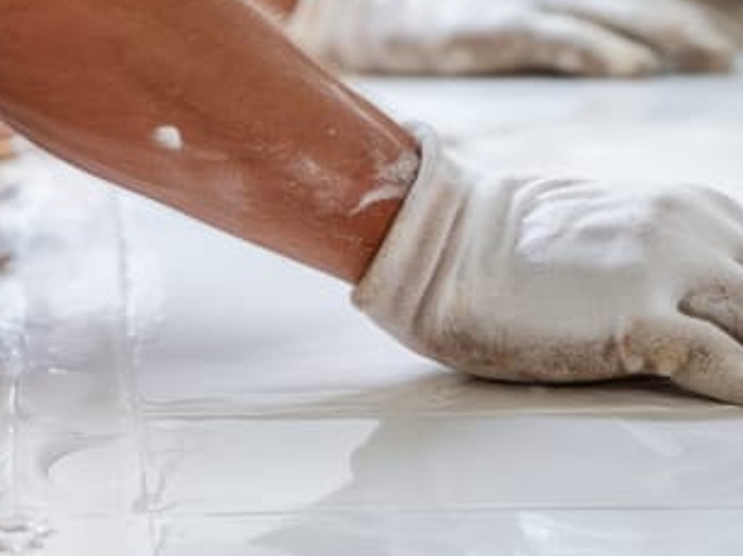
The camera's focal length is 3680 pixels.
Query: Need depth of the glove cuff at (x=416, y=244) from the camera.
a) 1.35 m b) 2.90 m
Result: a
Query: Could you estimate how far the white work glove at (x=625, y=290) is from the camera?
a) 0.89 m b) 2.02 m c) 1.34 m
Result: c
Query: the camera and the spot at pixel (x=309, y=86) less than 0.8 m apart?
a) No b) Yes
Result: a
Query: I'd like the distance from the camera to the spot at pixel (x=280, y=134).
a) 2.81 m b) 1.32 m
Result: b
Query: Does the spot at pixel (x=598, y=353) lie beyond 2 m of the camera?
a) No b) Yes
Result: a
Query: In this picture, how far from the camera is the spot at pixel (x=549, y=477)?
a) 5.94 m b) 2.74 m c) 1.27 m d) 0.58 m
Result: c
Query: Can you measure the white work glove at (x=625, y=290) to the spot at pixel (x=549, y=477)?
a) 0.47 m b) 0.22 m c) 0.10 m
Result: c
Query: Judging from the image, how far is the glove cuff at (x=416, y=244) from the spot at pixel (x=280, y=134)?
a) 0.04 m b) 0.07 m c) 0.19 m d) 0.11 m
Result: b
